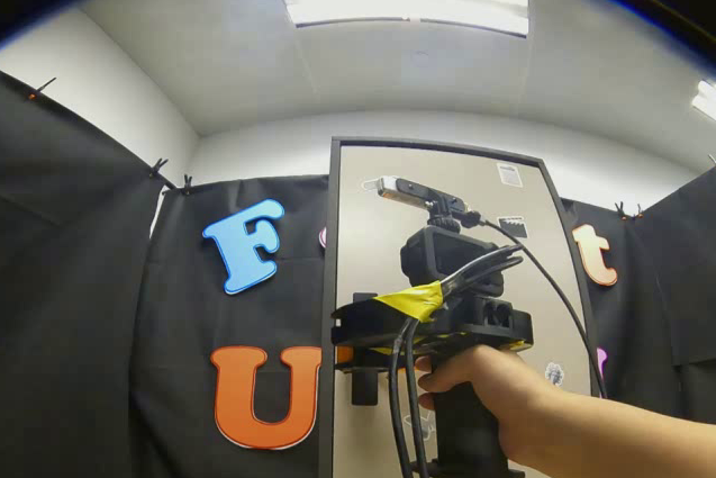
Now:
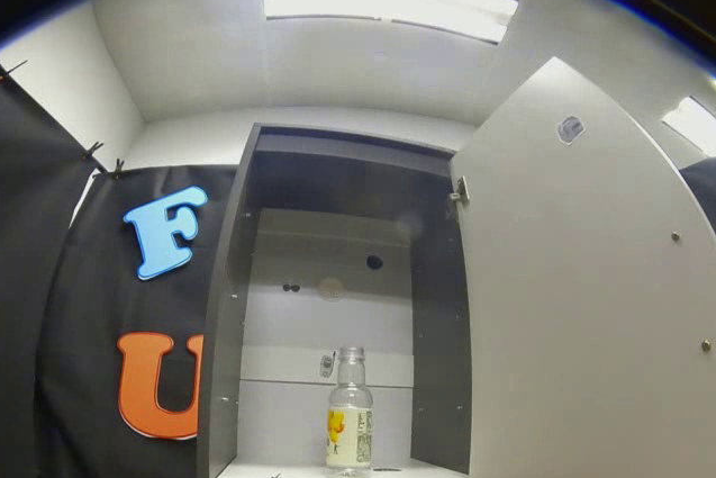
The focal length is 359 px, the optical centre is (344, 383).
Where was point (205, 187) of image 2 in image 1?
[280, 199]
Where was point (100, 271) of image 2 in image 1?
[186, 287]
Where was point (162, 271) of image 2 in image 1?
[248, 285]
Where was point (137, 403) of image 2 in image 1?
[233, 415]
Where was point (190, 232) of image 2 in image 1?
[272, 245]
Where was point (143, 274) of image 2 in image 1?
[229, 289]
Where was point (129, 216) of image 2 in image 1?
[208, 231]
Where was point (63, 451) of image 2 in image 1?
[157, 462]
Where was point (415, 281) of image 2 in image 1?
hidden
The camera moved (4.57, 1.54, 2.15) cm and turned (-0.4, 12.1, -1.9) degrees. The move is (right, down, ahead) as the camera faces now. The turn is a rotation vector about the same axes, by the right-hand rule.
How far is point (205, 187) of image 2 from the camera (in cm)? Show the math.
Match in image 1: (280, 199)
Lens distortion: too large to triangulate
Depth by eye: about 85.5 cm
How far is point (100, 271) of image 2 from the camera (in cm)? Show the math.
Match in image 1: (186, 287)
Lens distortion: too large to triangulate
Depth by eye: about 74.2 cm
